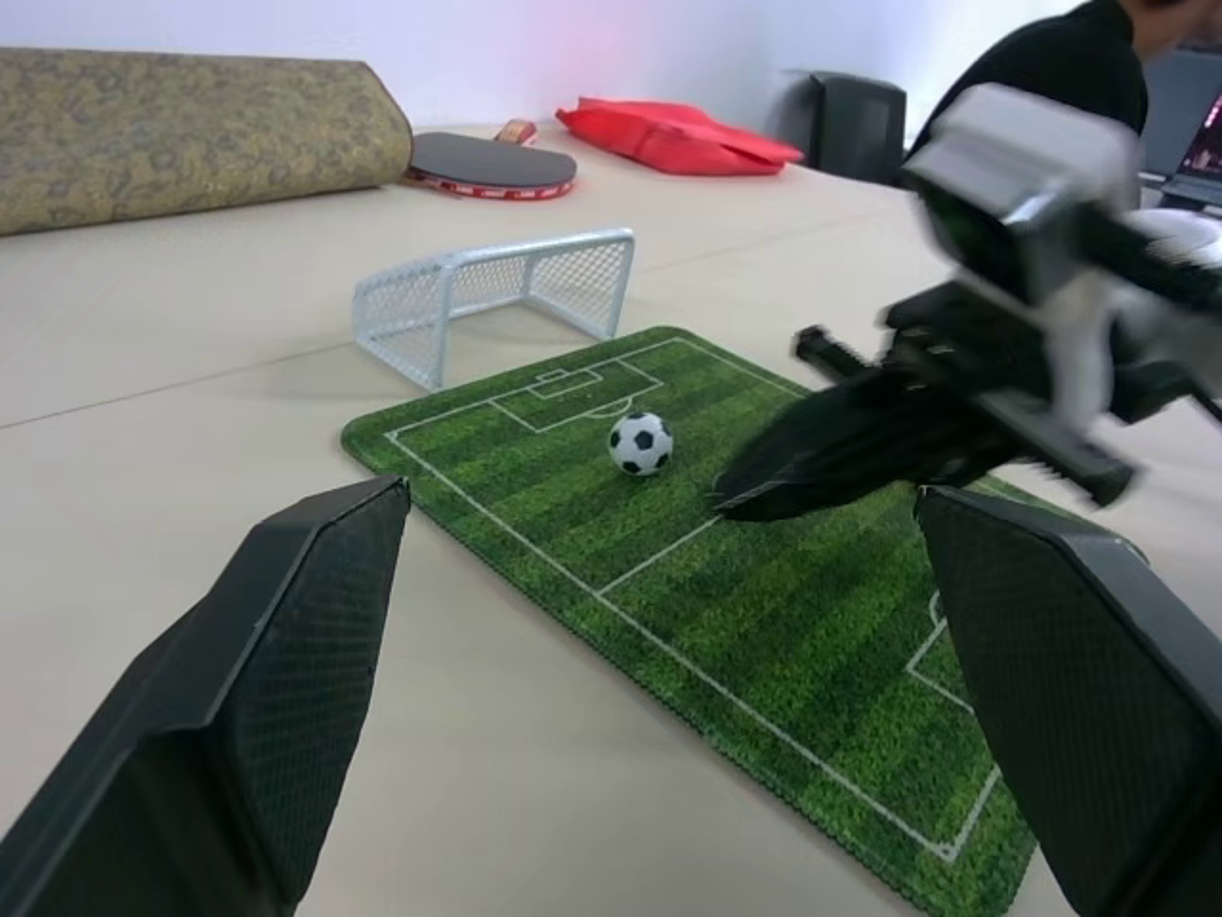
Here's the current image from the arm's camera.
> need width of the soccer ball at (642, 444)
22mm.
